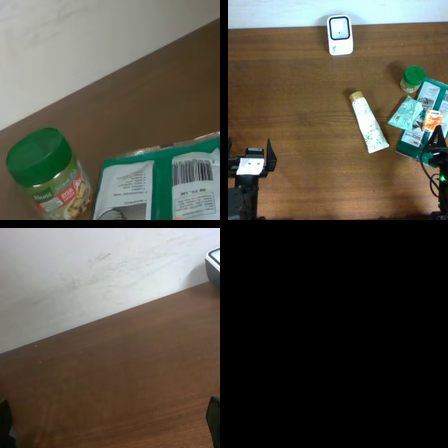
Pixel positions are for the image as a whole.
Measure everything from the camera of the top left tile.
How far away does the surface at <193, 122> sit from the point where this was shot? Round it. Use a full sentence. Answer: Seen from the camera, the surface at <193, 122> lies at a depth of 17 in.
Which has the lower depth value, the surface at <72, 178> or the surface at <24, 199>? Use a full sentence. Answer: Weighing the surface at <72, 178> against the surface at <24, 199> for camera distance, the nearer is the surface at <72, 178>.
What's the depth to the surface at <189, 110>? Round it. Use a full sentence. Answer: In camera coordinates, the surface at <189, 110> has a depth of 18 in.
